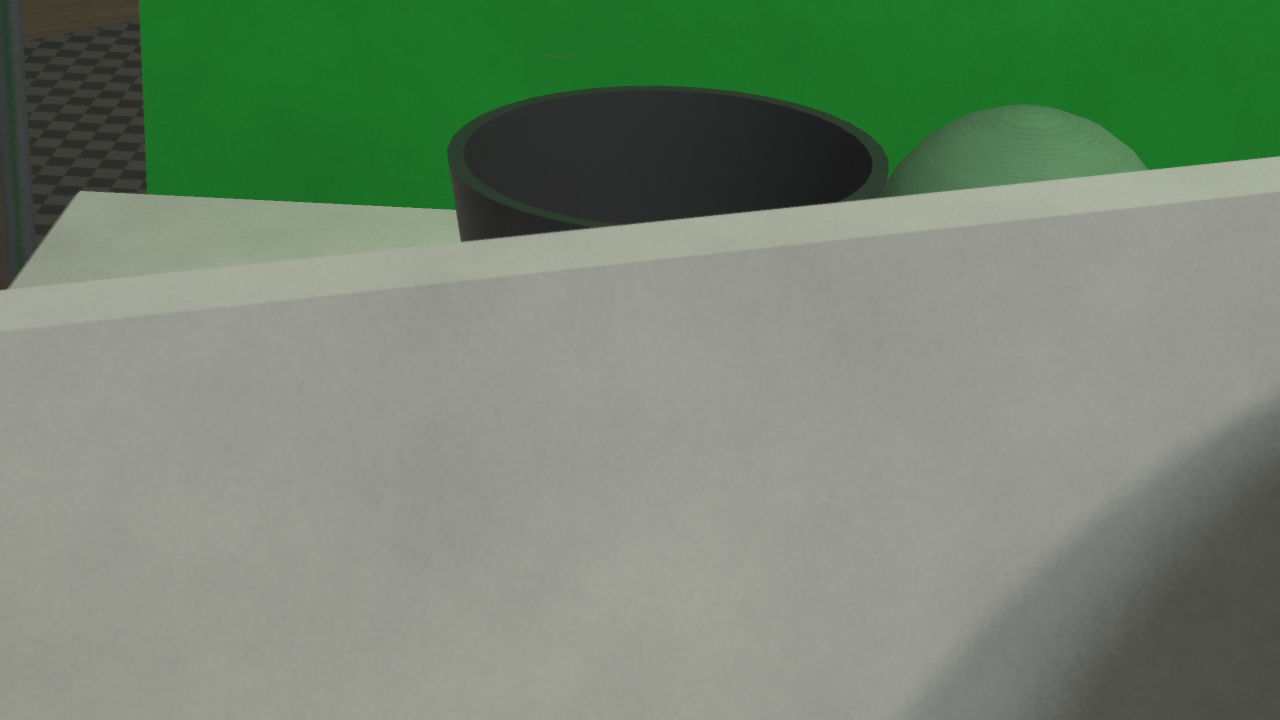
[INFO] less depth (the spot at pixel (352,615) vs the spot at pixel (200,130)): The spot at pixel (352,615)
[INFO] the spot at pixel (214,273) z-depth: 37.3 centimetres
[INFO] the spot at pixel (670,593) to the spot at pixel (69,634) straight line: 8.3 centimetres
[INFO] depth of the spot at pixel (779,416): 39.8 centimetres
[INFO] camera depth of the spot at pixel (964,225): 39.6 centimetres
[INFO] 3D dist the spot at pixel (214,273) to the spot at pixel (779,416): 8.0 centimetres
